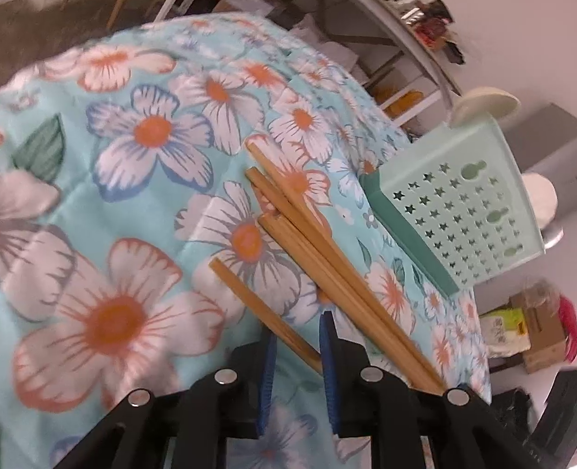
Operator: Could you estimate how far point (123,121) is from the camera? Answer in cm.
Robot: 10.1
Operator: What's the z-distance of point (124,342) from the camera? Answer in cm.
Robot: 7.4
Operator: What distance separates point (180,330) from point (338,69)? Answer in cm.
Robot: 39.5
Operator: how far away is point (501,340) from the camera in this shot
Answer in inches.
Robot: 43.9
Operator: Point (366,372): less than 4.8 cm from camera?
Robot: Nope
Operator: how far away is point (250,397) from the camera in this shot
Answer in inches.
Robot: 2.7
